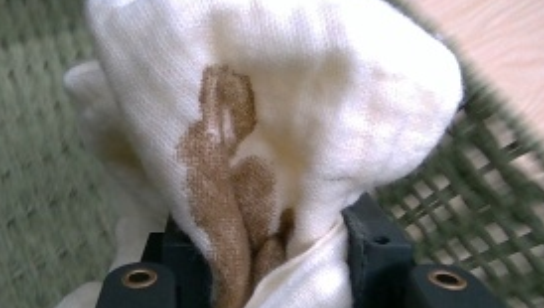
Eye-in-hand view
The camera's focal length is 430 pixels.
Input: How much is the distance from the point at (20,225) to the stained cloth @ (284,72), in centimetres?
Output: 17.9
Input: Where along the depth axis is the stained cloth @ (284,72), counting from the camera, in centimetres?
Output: 7.7
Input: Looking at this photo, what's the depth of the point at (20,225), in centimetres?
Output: 19.6
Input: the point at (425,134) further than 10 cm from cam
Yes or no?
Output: No.
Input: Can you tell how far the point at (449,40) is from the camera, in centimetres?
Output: 36.7
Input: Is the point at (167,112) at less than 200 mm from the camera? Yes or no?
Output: Yes.
